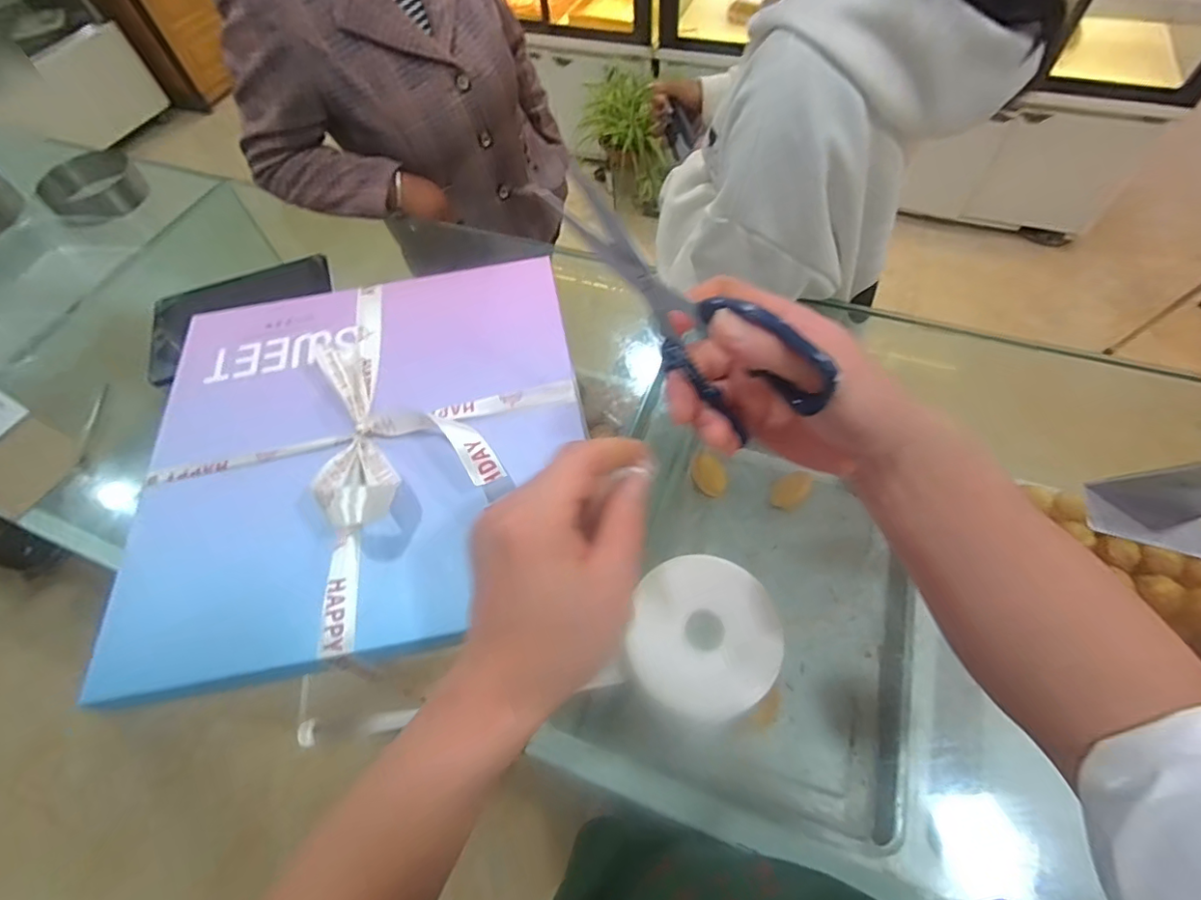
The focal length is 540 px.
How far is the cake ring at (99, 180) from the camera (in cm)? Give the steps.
Edges: (35, 187), (149, 187)
Physical size ≈ 20.5 cm
Apparent size = 149 - 35 = 114 px
Depth = focal length * physical size / apparent size = 540 * 20.5 / 114 = 97.1 cm
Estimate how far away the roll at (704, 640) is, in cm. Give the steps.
Edges: (703, 554), (703, 724)
Physical size ≈ 16.3 cm
Apparent size = 724 - 554 = 170 px
Depth = focal length * physical size / apparent size = 540 * 16.3 / 170 = 51.8 cm
